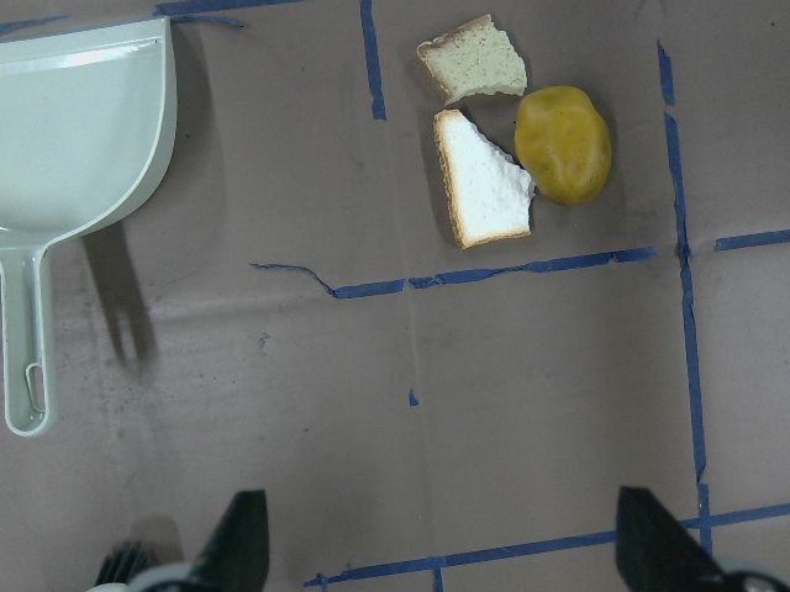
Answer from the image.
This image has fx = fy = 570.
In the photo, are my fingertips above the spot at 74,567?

yes

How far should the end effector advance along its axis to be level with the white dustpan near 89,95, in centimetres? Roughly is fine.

31 centimetres

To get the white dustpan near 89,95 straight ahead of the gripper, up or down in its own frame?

up

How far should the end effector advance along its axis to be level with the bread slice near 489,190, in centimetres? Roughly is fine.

31 centimetres

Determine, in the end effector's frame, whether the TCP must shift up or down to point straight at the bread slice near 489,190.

up

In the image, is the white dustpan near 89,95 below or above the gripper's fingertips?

above

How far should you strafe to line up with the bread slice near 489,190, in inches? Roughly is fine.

2 inches right

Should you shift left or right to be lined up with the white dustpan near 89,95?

left

